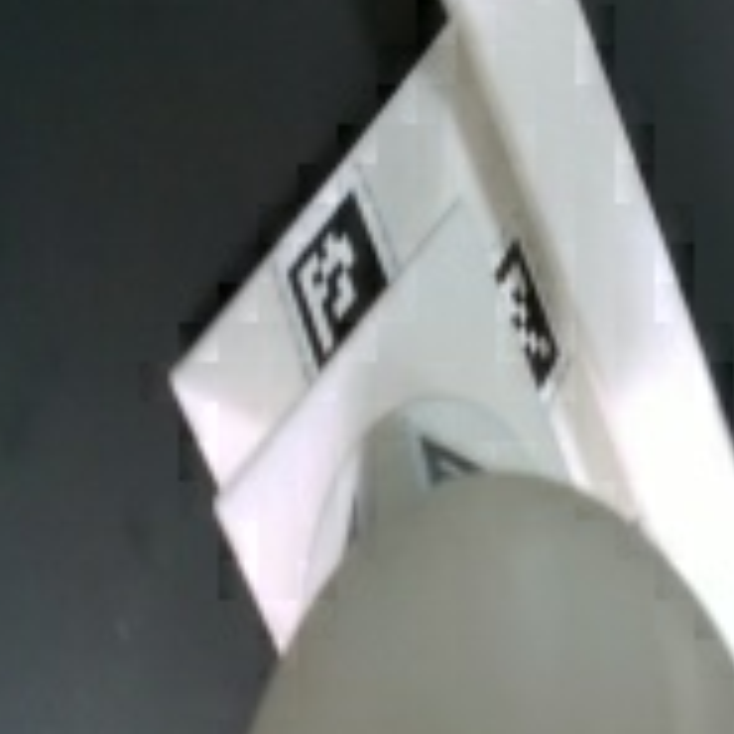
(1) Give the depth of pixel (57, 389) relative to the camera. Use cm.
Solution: 20.6 centimeters.
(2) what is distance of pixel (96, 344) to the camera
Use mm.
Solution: 205 millimeters.
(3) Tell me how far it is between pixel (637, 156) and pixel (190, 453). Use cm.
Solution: 12.4 centimeters.
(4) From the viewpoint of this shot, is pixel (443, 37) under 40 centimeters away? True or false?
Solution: True.
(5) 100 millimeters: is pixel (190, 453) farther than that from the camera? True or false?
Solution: True.
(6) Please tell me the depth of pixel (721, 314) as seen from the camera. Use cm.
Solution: 20.4 centimeters.
